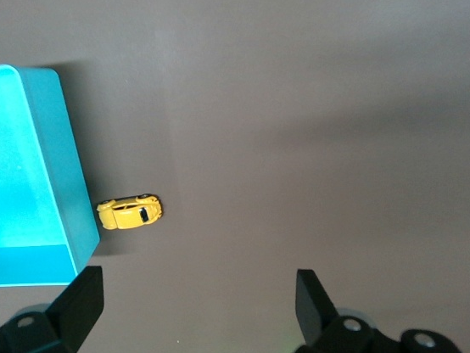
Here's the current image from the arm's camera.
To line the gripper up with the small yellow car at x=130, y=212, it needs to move 134 mm left.
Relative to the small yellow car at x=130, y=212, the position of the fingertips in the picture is lower.
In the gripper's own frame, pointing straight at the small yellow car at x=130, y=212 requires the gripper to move down.
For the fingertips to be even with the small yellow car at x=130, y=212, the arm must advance 353 mm.
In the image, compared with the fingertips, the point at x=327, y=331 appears lower.
